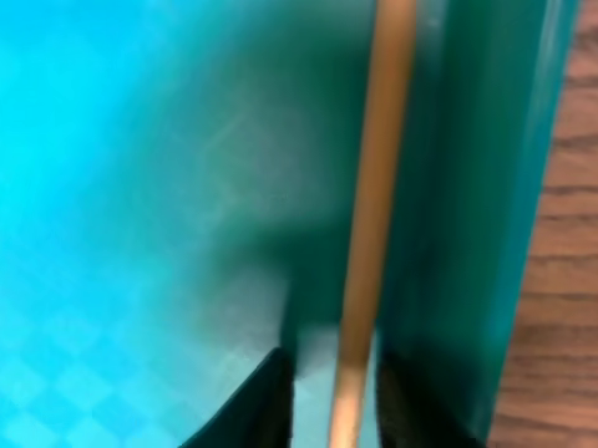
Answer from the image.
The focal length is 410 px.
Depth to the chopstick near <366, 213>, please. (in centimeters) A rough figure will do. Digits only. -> 8
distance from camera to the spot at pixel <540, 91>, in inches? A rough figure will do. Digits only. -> 2
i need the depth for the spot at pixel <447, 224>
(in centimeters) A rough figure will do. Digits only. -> 7
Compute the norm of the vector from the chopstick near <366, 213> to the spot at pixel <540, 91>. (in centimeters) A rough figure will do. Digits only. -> 3
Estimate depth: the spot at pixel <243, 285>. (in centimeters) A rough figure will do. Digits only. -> 9
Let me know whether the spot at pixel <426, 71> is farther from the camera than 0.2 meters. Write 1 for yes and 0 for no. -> 0
